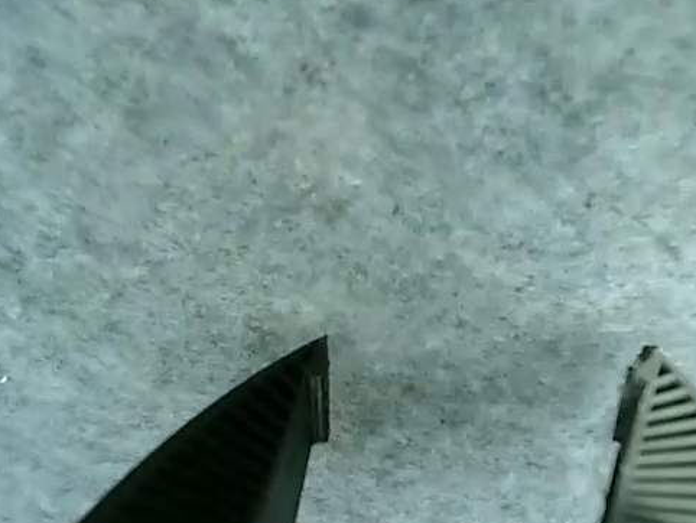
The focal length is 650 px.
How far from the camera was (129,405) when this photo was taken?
0.558 feet

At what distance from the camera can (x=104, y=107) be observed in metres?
0.109

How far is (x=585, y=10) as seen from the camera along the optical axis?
3.46 inches

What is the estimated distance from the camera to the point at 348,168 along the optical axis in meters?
0.110

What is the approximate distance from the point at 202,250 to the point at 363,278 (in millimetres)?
32

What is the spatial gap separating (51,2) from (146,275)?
5.5 centimetres

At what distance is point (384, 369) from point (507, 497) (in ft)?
0.204

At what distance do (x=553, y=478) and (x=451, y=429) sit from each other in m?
0.033

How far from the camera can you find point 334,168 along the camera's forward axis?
111 millimetres

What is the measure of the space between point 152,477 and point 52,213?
62 mm

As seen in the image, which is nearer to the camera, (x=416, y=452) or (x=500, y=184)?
(x=500, y=184)

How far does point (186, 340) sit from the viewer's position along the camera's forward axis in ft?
0.486

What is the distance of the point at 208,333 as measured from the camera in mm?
146

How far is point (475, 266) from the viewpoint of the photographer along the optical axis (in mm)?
121

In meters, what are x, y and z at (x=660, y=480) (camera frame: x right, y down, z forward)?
(0.039, 0.027, 0.081)

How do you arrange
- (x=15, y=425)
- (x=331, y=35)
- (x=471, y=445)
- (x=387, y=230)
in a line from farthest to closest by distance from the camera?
(x=15, y=425) → (x=471, y=445) → (x=387, y=230) → (x=331, y=35)

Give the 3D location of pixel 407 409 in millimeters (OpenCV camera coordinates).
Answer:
(14, 35, 155)

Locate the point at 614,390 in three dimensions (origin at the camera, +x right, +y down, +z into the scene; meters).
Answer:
(0.057, 0.028, 0.140)

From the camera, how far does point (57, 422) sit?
7.14 inches

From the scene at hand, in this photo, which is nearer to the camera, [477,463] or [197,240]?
[197,240]

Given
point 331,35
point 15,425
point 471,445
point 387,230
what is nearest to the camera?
point 331,35

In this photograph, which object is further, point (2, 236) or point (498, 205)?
point (2, 236)

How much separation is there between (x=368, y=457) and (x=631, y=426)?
92 millimetres
